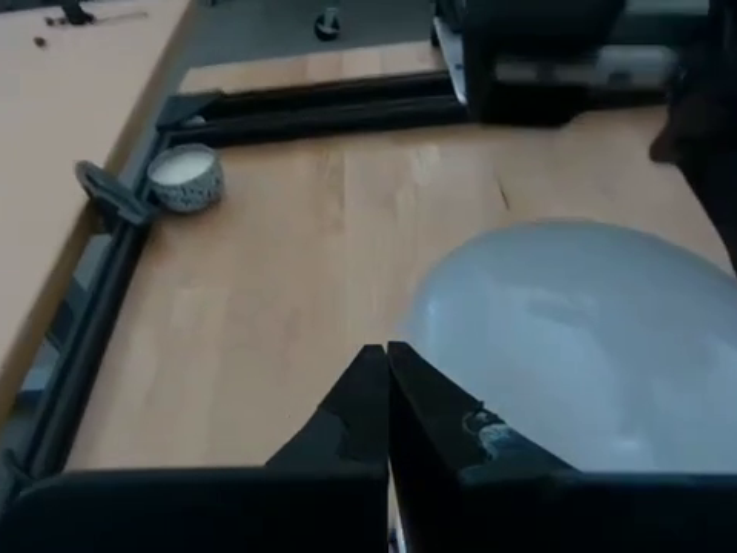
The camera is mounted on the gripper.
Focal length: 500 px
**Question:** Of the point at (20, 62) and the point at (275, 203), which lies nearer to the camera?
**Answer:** The point at (275, 203).

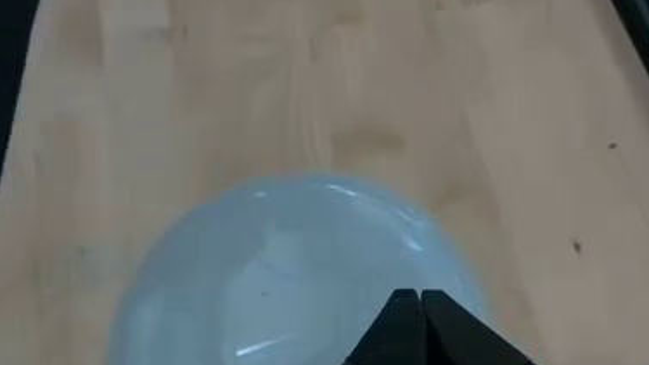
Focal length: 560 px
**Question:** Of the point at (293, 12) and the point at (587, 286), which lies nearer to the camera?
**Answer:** The point at (587, 286).

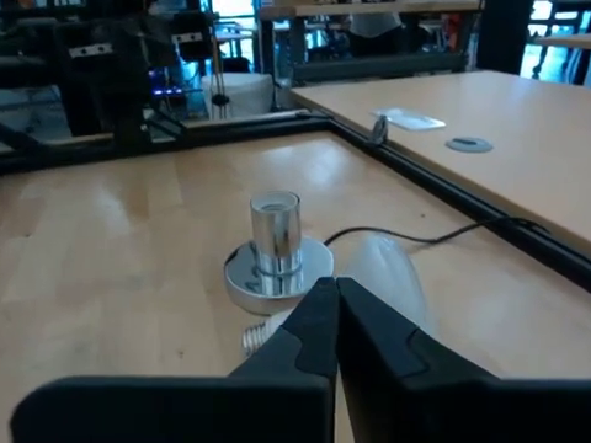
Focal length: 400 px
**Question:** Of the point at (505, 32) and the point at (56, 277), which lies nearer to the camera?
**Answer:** The point at (56, 277).

